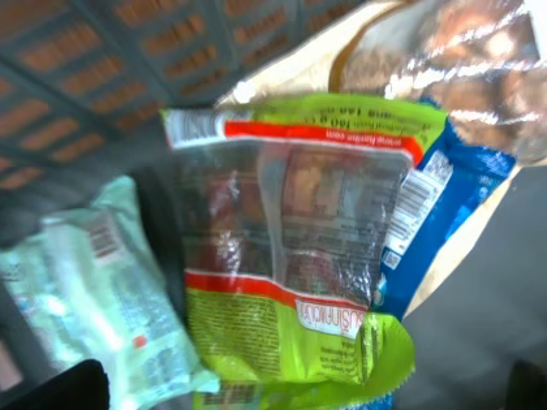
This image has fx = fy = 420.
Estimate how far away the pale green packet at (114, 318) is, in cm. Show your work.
True size ≈ 11.0 cm
Edge pixels: (58, 214), (159, 400)
Size in the image = √((159 − 58)² + (400 − 214)²) = 212 px
Distance = focal length × true size / size in the image = 420 × 11.0 / 212 = 21.8 cm
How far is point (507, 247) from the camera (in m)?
0.25
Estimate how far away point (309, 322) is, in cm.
17.9
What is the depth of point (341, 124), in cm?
19.0
